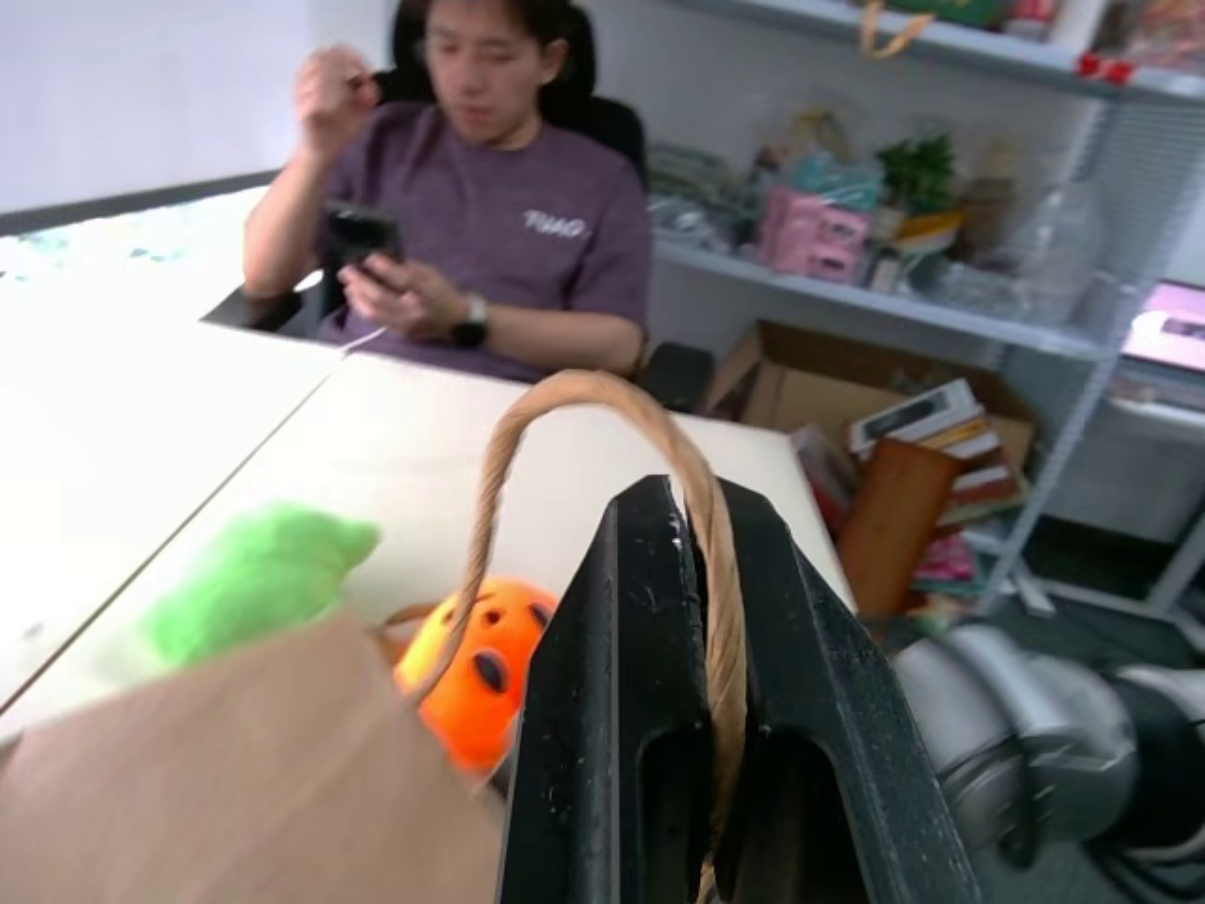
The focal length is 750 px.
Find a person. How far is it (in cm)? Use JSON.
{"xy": [501, 208], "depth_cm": 100.2}
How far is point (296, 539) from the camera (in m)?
0.340
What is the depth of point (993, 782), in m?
0.232
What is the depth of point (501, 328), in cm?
93.3
